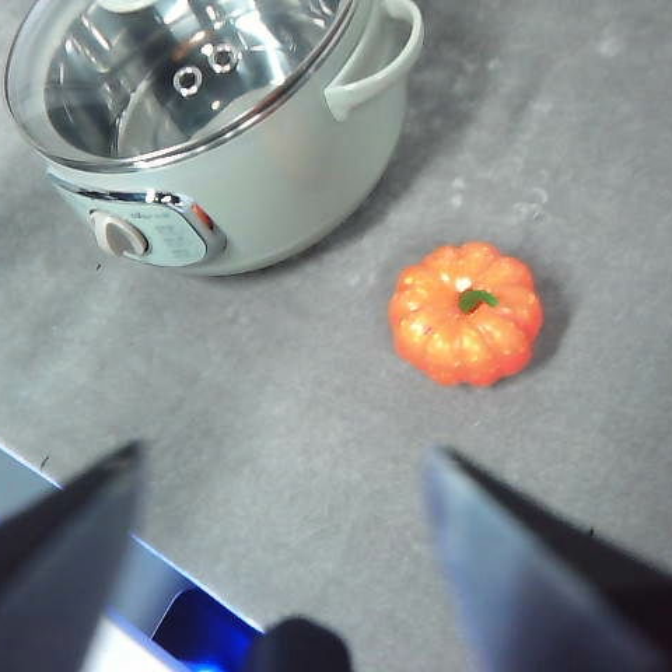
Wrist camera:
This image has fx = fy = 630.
Determine whether the gripper is lined up with the pot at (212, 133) to a tolerance of 2.7 cm. Write 1 for yes and 0 for no. Answer: 0
For a student exercise: find the displacement, in the gripper frame, from the fingertips to the lid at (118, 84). Roughly is fine. Answer: Left 13 cm; up 7 cm; forward 41 cm
Checking: how far is the pot from my camera right now? Roughly is fine. Answer: ~33 cm
